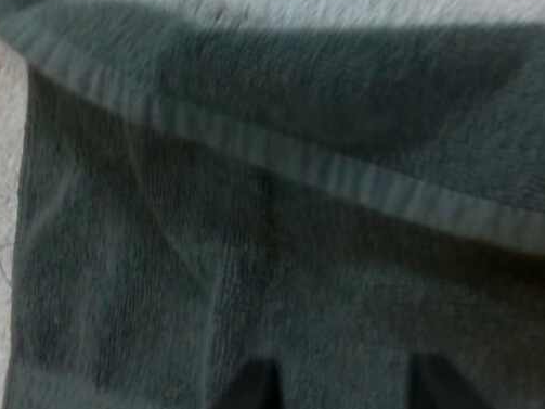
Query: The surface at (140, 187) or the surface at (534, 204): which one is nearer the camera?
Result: the surface at (534, 204)
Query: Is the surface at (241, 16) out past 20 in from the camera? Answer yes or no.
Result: no
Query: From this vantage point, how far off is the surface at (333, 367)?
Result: 9 in
